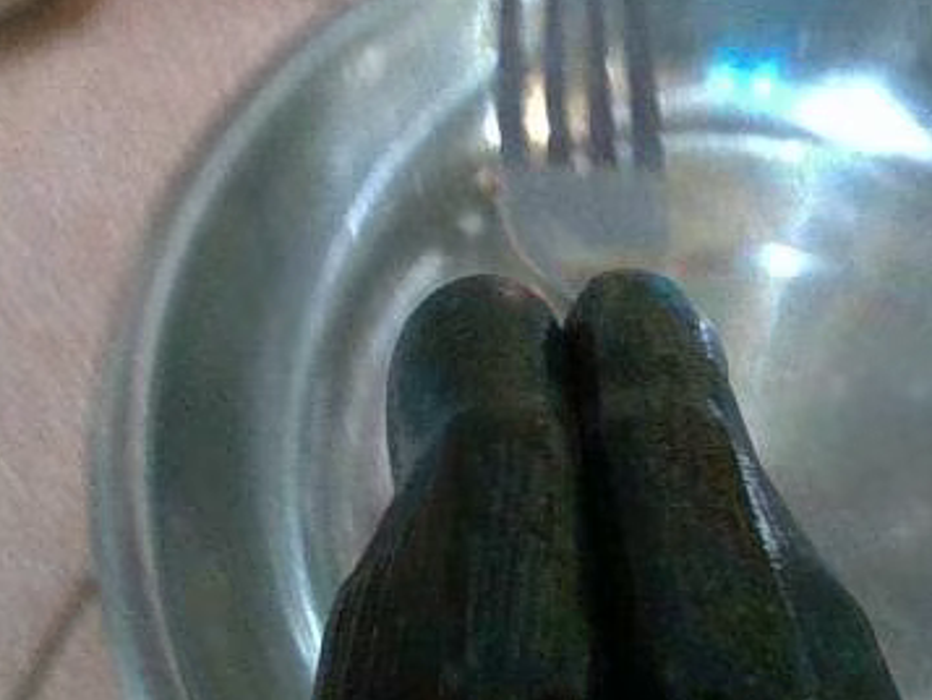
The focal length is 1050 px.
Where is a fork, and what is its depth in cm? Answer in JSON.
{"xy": [578, 116], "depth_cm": 16.0}
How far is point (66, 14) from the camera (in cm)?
18.4
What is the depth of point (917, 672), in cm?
13.2
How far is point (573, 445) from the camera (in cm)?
7.5
